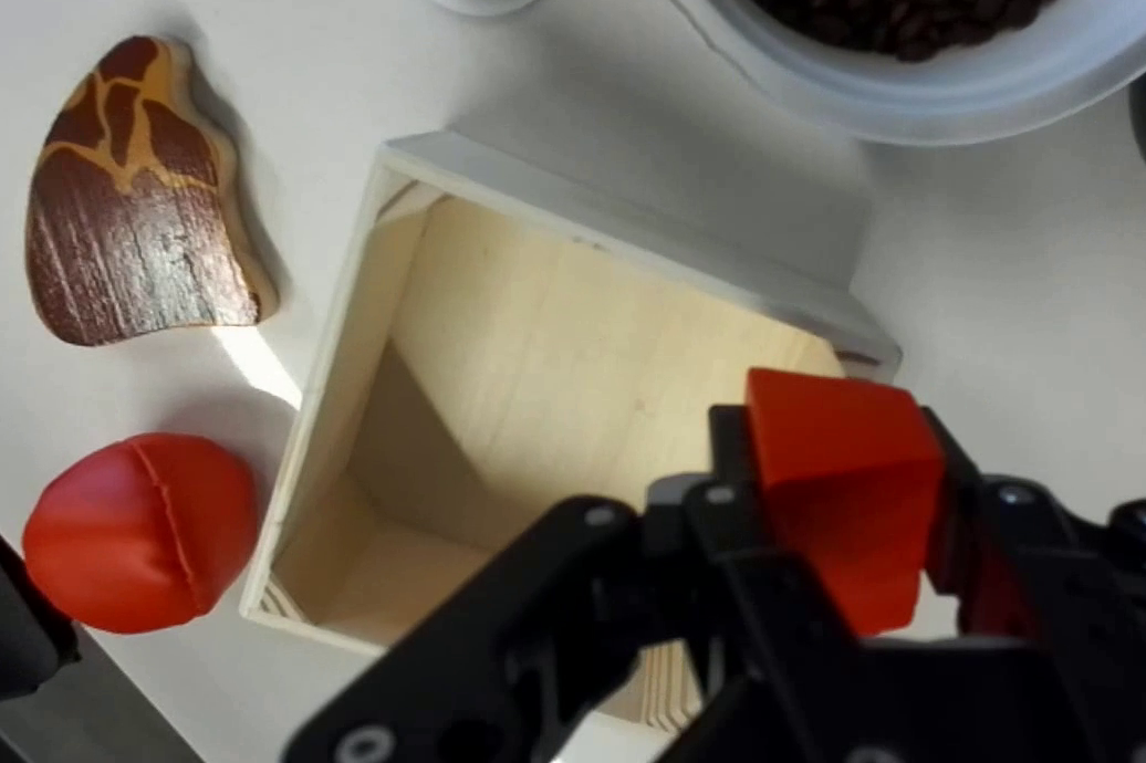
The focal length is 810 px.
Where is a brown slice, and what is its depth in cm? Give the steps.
Pixel: (137, 205)
Edges: (88, 73), (164, 328)
Size in the image = √((164 − 88)² + (328 − 73)²) = 266 px
Actual size ≈ 7.1 cm
Depth = focal length × actual size / size in the image = 810 × 7.1 / 266 = 21.6 cm
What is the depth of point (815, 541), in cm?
14.2
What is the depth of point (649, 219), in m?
0.231
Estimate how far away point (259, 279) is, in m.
0.241
